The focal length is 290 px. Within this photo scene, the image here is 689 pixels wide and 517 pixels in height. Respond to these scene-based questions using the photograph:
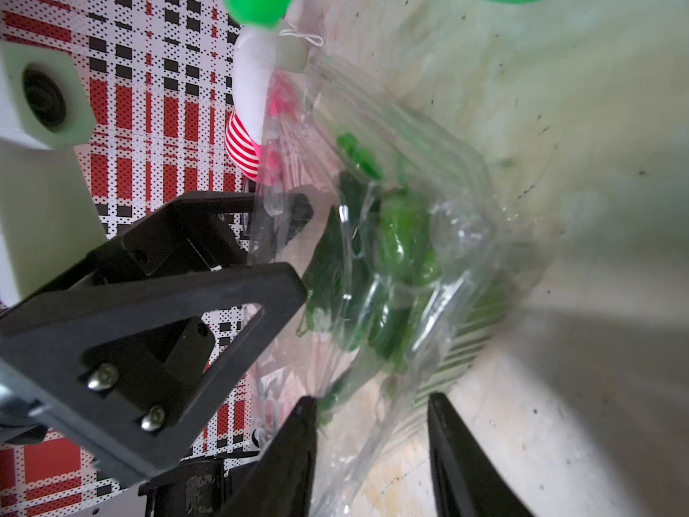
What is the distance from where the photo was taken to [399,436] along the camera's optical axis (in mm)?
162

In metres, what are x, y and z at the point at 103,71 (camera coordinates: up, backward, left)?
(0.298, -0.529, 0.409)

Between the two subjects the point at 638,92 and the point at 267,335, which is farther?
the point at 267,335

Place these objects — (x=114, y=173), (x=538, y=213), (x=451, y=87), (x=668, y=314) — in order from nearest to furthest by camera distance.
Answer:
(x=668, y=314), (x=538, y=213), (x=451, y=87), (x=114, y=173)

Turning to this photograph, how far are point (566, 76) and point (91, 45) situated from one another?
0.711 metres

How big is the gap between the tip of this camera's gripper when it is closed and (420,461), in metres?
0.084

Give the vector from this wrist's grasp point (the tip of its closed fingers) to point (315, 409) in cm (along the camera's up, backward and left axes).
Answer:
(0.4, 0.0, 1.8)

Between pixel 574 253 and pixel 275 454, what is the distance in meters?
0.101

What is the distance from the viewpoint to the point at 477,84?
120 mm

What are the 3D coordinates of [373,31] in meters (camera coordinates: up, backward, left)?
(0.150, -0.202, -0.022)

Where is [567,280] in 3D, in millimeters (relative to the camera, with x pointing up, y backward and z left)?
(-7, -88, -73)

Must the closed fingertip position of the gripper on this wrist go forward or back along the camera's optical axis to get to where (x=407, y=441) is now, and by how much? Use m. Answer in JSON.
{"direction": "forward", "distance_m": 0.068}

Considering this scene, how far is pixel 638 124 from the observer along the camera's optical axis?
7.1 cm

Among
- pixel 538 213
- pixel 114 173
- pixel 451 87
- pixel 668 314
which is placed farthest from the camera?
pixel 114 173

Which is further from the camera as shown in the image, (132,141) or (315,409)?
(132,141)

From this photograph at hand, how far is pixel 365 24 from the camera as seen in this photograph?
0.703ft

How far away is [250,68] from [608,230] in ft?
1.083

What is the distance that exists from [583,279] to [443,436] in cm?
6.2

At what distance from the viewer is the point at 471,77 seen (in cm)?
12.2

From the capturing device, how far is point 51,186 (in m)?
0.120

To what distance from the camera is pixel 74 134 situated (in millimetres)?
129

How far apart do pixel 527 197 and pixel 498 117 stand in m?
0.034

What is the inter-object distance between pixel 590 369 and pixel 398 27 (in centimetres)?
19.2

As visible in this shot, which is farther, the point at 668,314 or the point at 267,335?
the point at 267,335

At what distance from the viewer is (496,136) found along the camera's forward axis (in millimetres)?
111

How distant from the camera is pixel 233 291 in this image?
0.105 meters

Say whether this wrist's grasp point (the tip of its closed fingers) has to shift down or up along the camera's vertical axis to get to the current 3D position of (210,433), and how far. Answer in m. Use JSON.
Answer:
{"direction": "down", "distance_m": 0.321}
